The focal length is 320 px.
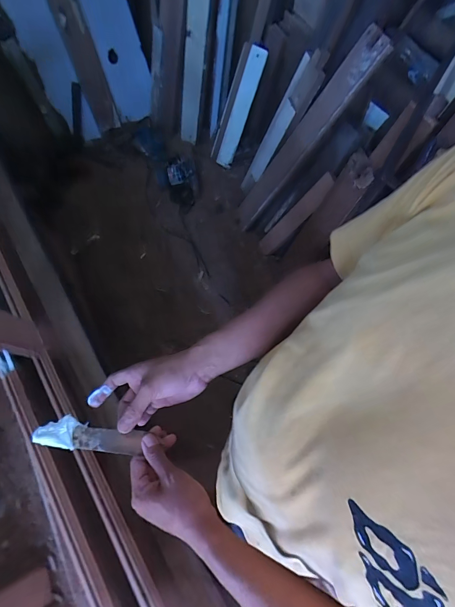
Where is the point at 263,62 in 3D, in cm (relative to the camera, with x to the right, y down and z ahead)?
(16.2, -108.6, 144.5)

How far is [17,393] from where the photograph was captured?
2.269 feet

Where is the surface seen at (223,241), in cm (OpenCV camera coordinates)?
(-2.0, -31.8, 164.9)

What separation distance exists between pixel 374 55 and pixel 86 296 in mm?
1424

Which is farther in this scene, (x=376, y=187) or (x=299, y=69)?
(x=299, y=69)

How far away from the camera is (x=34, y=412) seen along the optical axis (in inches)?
26.09

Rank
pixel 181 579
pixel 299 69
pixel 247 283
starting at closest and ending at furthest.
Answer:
1. pixel 181 579
2. pixel 299 69
3. pixel 247 283

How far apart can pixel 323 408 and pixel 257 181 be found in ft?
4.567

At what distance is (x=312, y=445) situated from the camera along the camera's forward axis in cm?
26.3

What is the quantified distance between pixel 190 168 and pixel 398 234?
5.499 feet

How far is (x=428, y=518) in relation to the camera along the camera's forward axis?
6.54 inches

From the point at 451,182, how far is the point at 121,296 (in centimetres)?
147.0

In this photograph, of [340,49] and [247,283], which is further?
[247,283]

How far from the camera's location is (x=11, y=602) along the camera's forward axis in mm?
932

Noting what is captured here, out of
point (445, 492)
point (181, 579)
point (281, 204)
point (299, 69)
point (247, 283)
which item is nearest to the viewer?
point (445, 492)

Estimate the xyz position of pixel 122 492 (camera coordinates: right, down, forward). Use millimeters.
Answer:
(-228, 410, 697)

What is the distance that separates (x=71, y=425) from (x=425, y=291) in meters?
0.430

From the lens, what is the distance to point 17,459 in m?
1.146

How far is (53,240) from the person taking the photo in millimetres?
1628

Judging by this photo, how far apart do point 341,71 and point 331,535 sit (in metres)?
1.362

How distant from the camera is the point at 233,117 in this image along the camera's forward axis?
161.9cm

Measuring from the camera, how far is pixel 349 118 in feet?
3.844

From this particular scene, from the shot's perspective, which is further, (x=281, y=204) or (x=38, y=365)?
(x=281, y=204)
